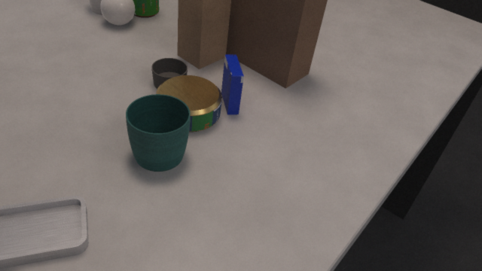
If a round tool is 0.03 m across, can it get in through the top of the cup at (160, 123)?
Yes.
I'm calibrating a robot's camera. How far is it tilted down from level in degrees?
41
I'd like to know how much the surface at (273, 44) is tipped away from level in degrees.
90
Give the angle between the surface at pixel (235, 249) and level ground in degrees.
0
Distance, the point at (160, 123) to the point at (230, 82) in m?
0.10
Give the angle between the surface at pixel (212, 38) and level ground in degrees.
90
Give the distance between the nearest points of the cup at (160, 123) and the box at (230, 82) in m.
0.08
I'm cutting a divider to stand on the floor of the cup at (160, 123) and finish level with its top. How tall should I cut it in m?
0.06
